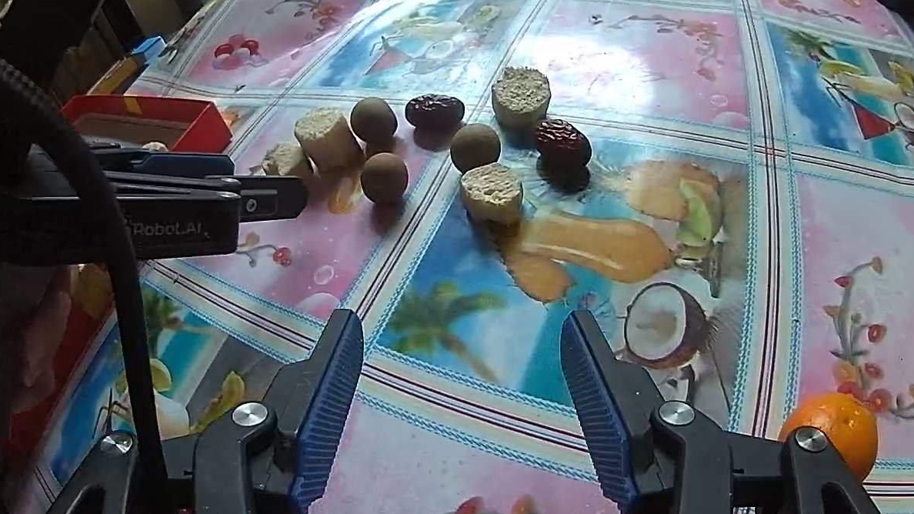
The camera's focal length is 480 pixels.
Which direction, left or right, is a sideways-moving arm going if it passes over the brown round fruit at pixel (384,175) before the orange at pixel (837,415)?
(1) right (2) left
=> 1
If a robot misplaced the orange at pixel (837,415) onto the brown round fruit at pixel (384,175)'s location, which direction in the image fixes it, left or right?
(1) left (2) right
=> 2
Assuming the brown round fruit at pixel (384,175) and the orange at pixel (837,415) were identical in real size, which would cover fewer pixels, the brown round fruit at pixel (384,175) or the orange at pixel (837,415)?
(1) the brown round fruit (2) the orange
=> 1
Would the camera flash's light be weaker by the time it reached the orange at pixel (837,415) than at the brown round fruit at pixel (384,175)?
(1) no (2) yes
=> 1
